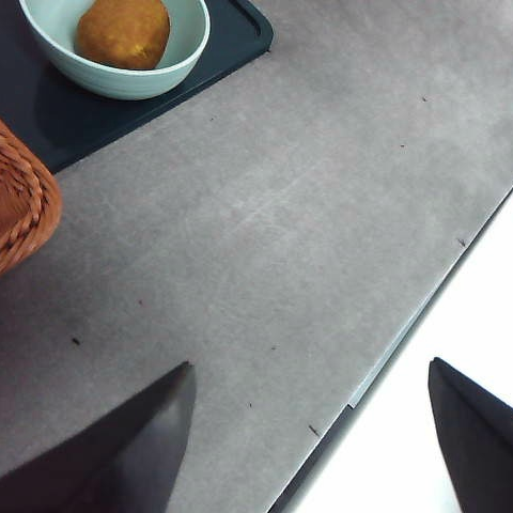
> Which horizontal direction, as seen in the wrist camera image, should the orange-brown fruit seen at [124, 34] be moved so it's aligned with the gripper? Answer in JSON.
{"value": "right"}
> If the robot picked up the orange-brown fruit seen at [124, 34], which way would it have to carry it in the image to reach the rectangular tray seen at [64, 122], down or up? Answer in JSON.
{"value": "down"}
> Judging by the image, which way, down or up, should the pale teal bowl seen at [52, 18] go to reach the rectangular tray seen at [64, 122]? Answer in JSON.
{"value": "down"}
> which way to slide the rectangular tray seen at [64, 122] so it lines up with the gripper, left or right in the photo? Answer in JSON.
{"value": "right"}
